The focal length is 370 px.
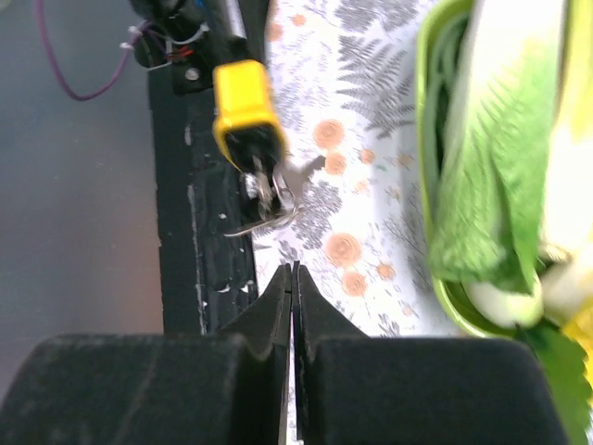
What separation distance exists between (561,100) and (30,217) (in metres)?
0.681

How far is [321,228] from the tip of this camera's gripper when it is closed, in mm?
288

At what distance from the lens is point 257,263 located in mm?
445

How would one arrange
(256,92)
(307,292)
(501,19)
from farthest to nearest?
(501,19) → (256,92) → (307,292)

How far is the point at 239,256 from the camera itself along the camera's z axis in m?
0.457

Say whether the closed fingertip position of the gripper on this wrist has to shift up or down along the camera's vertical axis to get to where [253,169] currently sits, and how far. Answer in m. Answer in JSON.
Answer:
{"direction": "up", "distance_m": 0.046}

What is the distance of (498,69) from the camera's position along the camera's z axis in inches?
11.17

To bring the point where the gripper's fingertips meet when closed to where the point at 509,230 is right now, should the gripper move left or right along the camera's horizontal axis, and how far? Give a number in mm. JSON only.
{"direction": "right", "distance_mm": 154}

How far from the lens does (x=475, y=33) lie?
0.306 meters

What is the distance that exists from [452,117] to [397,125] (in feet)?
0.438

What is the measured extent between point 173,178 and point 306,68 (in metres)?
0.231

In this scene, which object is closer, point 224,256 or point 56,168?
point 224,256

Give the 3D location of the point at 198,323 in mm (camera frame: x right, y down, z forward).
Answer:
(-122, 120, 450)

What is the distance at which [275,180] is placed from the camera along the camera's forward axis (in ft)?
0.568

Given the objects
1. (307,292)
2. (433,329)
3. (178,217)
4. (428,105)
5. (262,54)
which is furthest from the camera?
(178,217)

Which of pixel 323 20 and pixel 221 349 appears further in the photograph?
pixel 323 20

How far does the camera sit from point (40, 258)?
531 millimetres

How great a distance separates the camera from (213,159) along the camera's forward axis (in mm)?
488

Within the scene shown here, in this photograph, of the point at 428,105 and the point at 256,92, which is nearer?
the point at 256,92

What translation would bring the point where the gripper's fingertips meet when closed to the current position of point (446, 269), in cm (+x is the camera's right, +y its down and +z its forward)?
(11.3, 1.3, 12.2)

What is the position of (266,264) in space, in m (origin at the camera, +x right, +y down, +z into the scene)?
(-0.037, 0.046, 0.443)

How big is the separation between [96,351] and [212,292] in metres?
0.436

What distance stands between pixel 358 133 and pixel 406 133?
57 mm

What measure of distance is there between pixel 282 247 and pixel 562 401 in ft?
0.971

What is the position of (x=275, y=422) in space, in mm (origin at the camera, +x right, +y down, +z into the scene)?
(-4, 35, 65)

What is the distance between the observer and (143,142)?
520 millimetres

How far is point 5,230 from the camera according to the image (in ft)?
1.827
